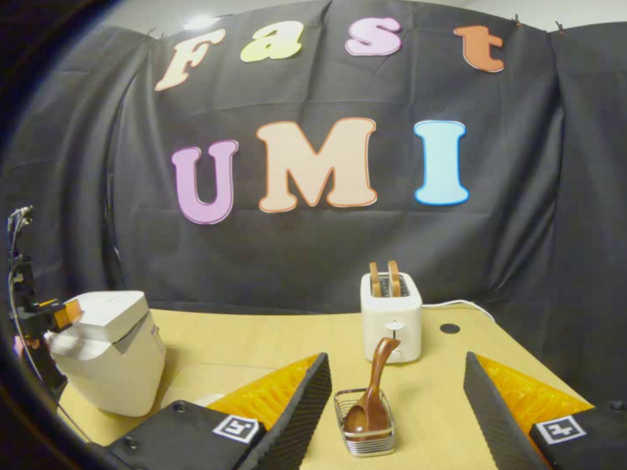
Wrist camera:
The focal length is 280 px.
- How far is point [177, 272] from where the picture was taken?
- Roughly 95 cm from the viewpoint.
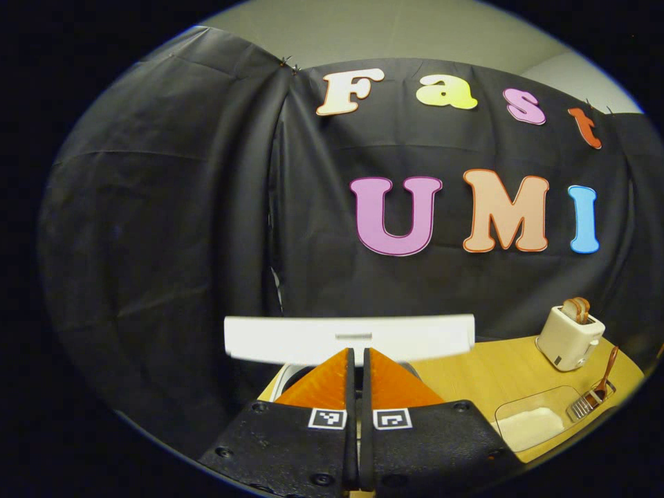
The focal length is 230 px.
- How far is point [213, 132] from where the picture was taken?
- Roughly 47 cm from the viewpoint.
